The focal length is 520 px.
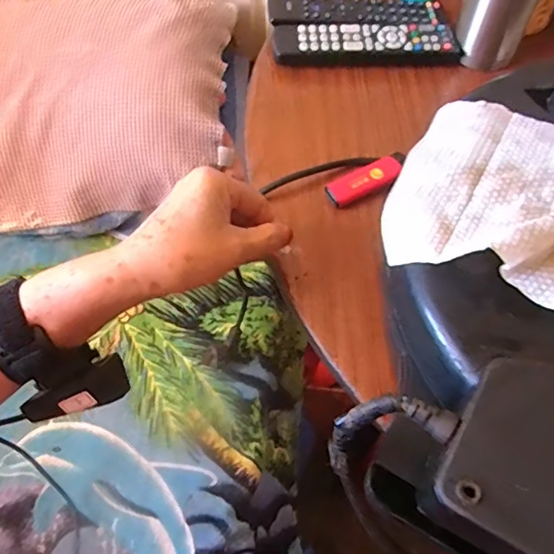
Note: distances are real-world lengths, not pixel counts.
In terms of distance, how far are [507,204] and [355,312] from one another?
142 millimetres

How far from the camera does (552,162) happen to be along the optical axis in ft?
1.051

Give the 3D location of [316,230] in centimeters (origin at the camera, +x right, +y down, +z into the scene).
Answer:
(3.4, -3.9, 44.2)

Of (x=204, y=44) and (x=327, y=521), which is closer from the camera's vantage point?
(x=204, y=44)

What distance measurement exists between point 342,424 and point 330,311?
0.146 meters

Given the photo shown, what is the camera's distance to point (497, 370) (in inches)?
9.78

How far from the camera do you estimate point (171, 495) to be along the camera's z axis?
0.587 meters

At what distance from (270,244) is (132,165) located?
379 mm

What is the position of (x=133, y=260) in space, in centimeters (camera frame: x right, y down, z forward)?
(-9.0, -1.0, 32.8)

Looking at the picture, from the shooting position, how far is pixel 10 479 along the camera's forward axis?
1.995ft

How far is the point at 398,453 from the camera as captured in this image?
288 millimetres

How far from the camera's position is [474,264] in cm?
29.3

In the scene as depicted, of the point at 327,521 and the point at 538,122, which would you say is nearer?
the point at 538,122

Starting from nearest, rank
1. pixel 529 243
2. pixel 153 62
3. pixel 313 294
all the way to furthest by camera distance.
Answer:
pixel 529 243 < pixel 313 294 < pixel 153 62

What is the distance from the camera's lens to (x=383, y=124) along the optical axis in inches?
20.11

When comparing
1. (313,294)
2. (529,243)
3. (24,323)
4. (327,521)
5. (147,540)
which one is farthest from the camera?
(327,521)

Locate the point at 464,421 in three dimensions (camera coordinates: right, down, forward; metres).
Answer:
(0.086, 0.066, 0.240)

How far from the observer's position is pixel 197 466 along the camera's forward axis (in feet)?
2.007

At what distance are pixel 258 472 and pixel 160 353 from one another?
0.194 m

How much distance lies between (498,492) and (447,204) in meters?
0.164

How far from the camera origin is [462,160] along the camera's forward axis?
1.079 feet

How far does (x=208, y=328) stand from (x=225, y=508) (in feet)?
0.726

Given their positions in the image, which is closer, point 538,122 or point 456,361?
point 456,361
